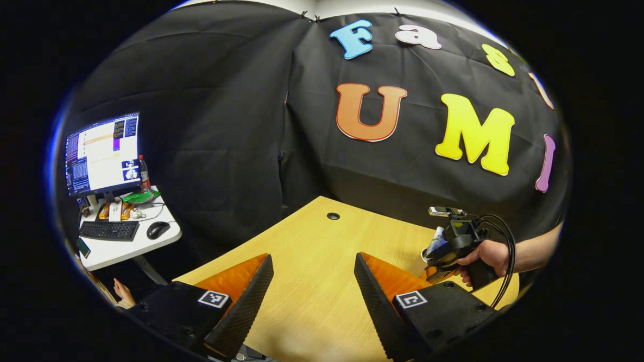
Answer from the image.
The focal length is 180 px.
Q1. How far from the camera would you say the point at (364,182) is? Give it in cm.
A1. Along the camera's viewing axis, the point at (364,182) is 72.8 centimetres out.

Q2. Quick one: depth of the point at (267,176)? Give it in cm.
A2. Looking through the camera, the point at (267,176) is about 86.1 centimetres away.

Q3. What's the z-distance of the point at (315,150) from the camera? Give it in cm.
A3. Along the camera's viewing axis, the point at (315,150) is 79.1 centimetres out.

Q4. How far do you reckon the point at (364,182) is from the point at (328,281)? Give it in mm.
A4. Measured point to point, the point at (364,182) and the point at (328,281) are 489 millimetres apart.

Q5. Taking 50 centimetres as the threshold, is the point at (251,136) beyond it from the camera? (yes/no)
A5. Yes

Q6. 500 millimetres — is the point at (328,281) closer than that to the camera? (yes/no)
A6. Yes

